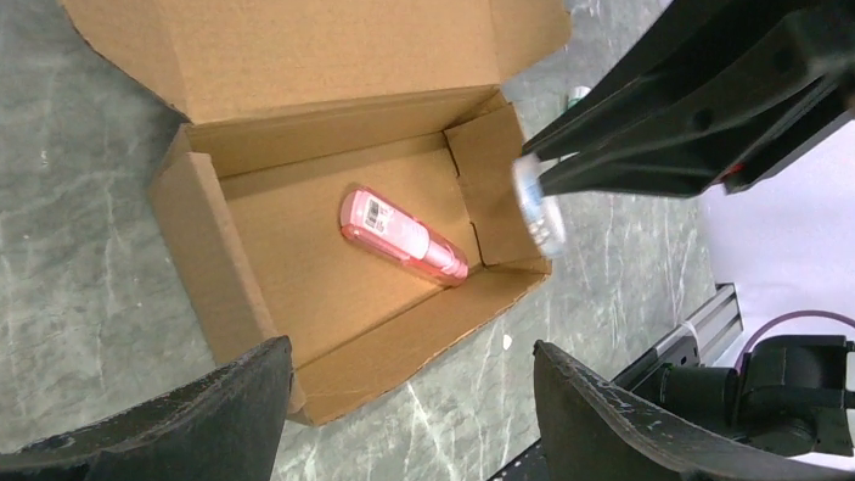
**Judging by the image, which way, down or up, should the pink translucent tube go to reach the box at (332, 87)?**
up

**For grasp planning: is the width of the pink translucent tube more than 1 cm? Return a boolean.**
True

